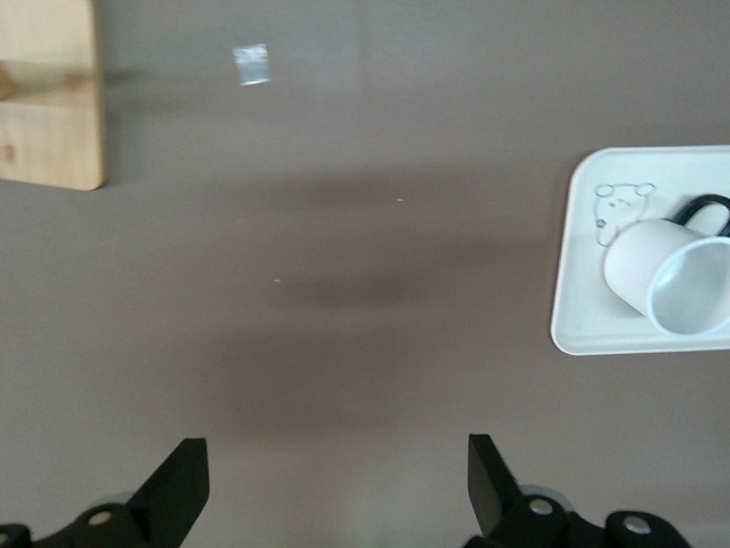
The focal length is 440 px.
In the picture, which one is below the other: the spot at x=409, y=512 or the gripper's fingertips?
the spot at x=409, y=512
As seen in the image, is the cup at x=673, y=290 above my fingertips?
yes
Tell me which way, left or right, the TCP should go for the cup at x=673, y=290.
right
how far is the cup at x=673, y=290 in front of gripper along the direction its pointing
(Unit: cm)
29.3
